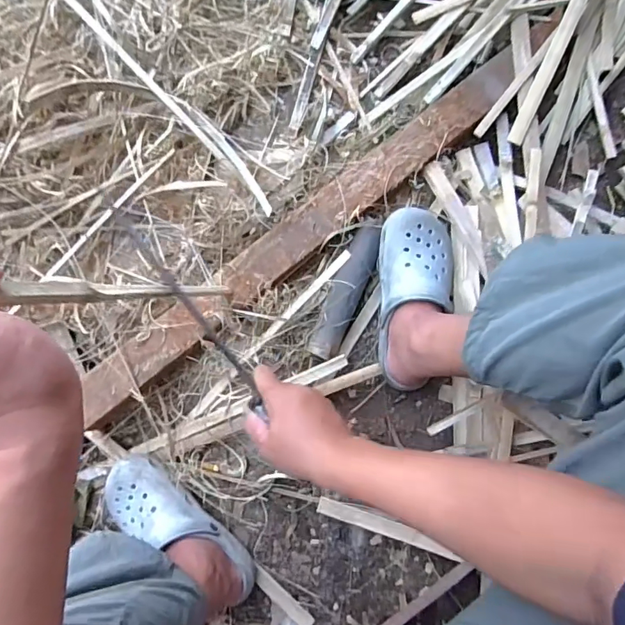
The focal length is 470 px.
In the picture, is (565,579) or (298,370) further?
(298,370)

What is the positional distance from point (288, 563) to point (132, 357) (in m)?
0.402

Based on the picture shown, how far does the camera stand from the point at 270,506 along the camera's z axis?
73.6cm

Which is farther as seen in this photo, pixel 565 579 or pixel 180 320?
pixel 180 320

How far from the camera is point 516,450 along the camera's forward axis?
663 mm

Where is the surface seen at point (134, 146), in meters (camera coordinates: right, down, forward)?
(-0.274, -0.254, 0.722)

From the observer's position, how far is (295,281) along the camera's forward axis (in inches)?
29.24

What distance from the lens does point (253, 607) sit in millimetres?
721

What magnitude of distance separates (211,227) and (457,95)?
44.5 cm

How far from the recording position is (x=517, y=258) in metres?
0.510

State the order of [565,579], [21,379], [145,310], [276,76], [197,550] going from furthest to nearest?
[276,76] > [145,310] > [197,550] > [565,579] > [21,379]

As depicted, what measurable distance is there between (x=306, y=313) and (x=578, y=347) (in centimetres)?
42.1

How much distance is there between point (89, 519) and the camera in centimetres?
75.5

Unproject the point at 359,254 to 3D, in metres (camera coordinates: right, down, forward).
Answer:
(0.073, -0.089, 0.723)

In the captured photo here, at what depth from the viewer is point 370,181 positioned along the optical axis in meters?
0.729

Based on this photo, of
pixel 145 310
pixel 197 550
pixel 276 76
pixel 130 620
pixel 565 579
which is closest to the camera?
pixel 565 579

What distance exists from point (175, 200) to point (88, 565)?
1.702ft

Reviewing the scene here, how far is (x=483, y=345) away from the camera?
19.96 inches

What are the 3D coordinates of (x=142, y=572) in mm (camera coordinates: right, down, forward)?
(-200, 307, 552)

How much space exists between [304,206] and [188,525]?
1.661 ft

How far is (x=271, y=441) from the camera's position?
460 millimetres

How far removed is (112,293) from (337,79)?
0.591 metres
